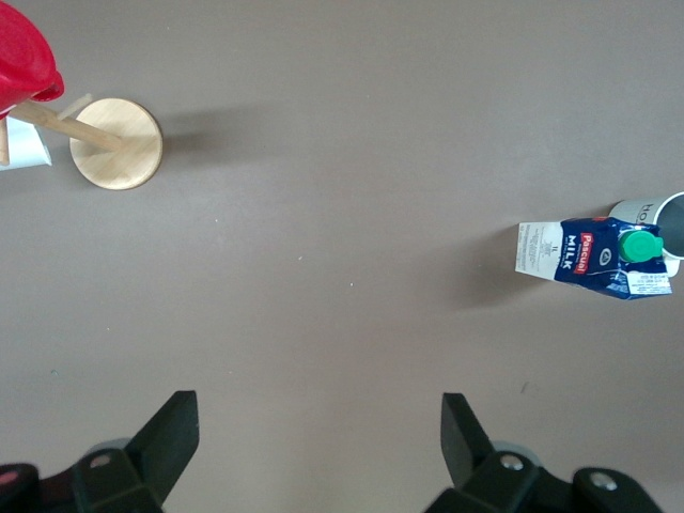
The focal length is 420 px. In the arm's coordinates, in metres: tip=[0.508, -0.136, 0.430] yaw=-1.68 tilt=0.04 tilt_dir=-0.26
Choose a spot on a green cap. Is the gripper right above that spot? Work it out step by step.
Green cap: pixel (639, 246)
Spot straight below the gripper: (337, 290)
Gap right in the image ≈ 0.298 m
Gap up in the image ≈ 0.062 m
Image right, in the arm's axes = (cos(yaw), sin(yaw)) = (cos(-1.68), sin(-1.68)) = (-0.109, -0.994)
Image up, in the arm's axes = (-sin(yaw), cos(yaw)) = (0.994, -0.109)
Move = gap right × image right + gap up × image up = 0.298 × (-0.109, -0.994) + 0.062 × (0.994, -0.109) = (0.029, -0.303) m
New position = tip + move = (0.508, -0.136) + (0.029, -0.303) = (0.537, -0.439) m
Distance to move = √(0.029² + (-0.303)²) = 0.304 m
Lined up (within 0.02 m)? 0.304 ≥ 0.02, so no
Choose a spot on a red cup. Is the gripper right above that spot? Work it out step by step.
Red cup: pixel (29, 75)
Spot straight below the gripper: (337, 290)
Gap right in the image ≈ -0.224 m
Gap up in the image ≈ 0.199 m
Image right, in the arm's axes = (cos(yaw), sin(yaw)) = (cos(-1.68), sin(-1.68)) = (-0.109, -0.994)
Image up, in the arm's axes = (-sin(yaw), cos(yaw)) = (0.994, -0.109)
Move = gap right × image right + gap up × image up = -0.224 × (-0.109, -0.994) + 0.199 × (0.994, -0.109) = (0.222, 0.201) m
New position = tip + move = (0.508, -0.136) + (0.222, 0.201) = (0.730, 0.065) m
Distance to move = √(0.222² + 0.201²) = 0.299 m
Lined up (within 0.02 m)? 0.299 ≥ 0.02, so no
